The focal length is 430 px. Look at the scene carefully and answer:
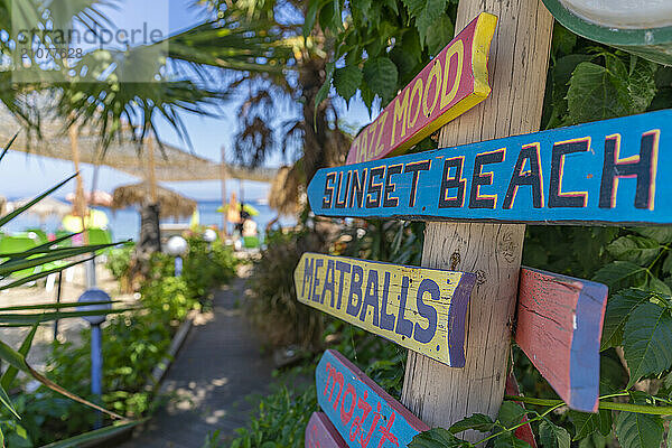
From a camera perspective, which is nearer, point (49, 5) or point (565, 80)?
point (565, 80)

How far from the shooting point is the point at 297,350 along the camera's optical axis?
11.4ft

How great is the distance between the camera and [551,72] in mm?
822

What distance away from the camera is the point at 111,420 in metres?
2.54

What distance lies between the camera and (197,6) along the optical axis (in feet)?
15.9

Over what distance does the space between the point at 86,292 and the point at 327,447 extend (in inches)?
81.0

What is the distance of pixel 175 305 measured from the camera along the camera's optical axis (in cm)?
442

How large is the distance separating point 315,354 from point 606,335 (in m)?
3.08

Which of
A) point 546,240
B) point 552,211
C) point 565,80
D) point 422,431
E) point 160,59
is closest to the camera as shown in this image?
point 552,211

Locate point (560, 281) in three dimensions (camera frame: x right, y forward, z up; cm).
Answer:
(24, 47, -6)

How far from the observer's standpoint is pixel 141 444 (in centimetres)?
246

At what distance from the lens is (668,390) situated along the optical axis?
628 millimetres

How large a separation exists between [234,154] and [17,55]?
8.40ft

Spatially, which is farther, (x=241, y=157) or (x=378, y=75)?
(x=241, y=157)

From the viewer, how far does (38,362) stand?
328cm

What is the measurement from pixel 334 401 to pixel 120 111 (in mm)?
3199

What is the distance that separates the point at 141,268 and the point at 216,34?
12.8 feet

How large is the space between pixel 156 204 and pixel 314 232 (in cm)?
373

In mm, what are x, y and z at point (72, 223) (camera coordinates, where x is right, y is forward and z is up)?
(-4574, 7461, 10)

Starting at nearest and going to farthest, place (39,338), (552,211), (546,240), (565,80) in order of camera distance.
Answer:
(552,211) < (565,80) < (546,240) < (39,338)

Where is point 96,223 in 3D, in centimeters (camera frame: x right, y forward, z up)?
(-484, 870, 1)

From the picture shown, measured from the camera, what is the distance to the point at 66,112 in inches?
132

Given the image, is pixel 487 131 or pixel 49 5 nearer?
pixel 487 131
